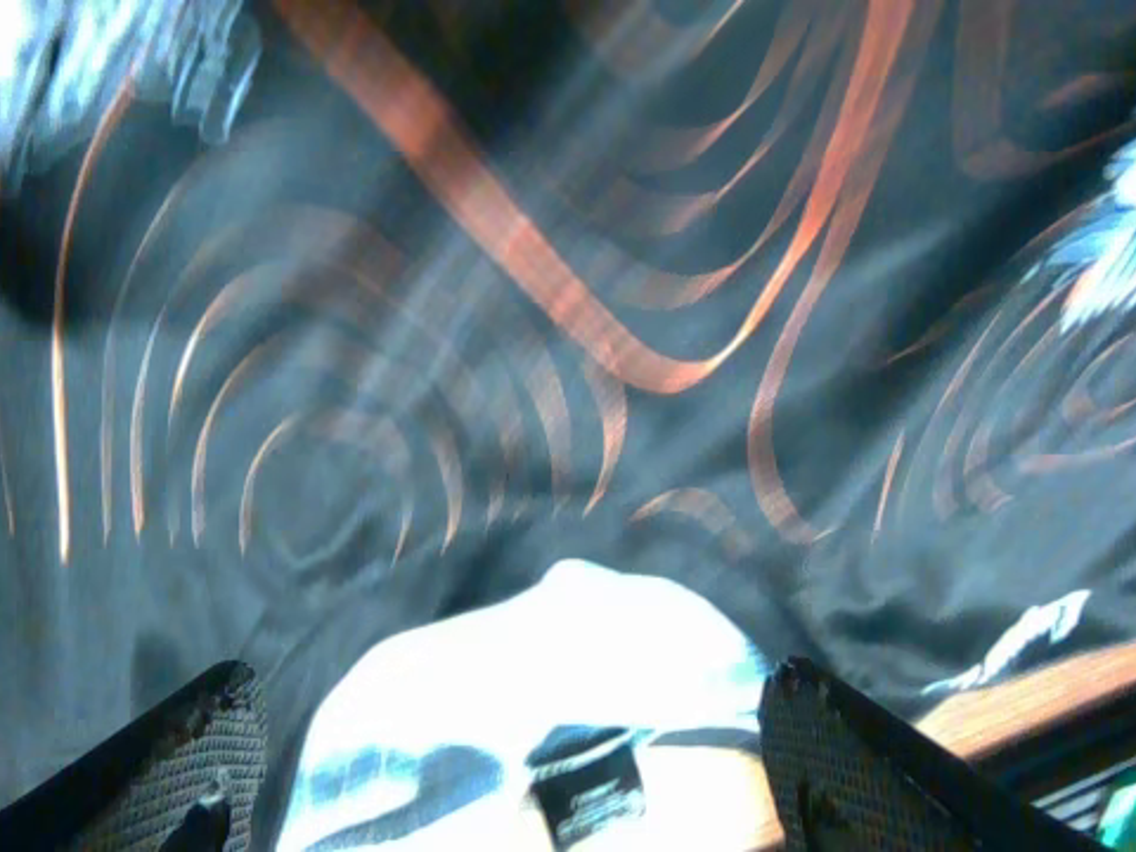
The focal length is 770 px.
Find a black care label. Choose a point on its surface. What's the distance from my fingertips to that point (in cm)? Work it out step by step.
Where the fingertips would meet: at (506, 699), depth ≈ 9.5 cm
Black care label: at (590, 794), depth ≈ 22.8 cm
Forward = object depth − fingertip depth = 22.8 − 9.5 = 13.3 cm
Right of the fingertips ≈ 2.4 cm
Down from the fingertips ≈ 7.5 cm
Distance = √(forward² + right² + down²) = √(13.3² + 2.4² + 7.5²) = 15.5 cm
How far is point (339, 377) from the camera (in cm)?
13.4
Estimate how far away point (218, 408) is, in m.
0.131
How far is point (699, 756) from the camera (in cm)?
23.3
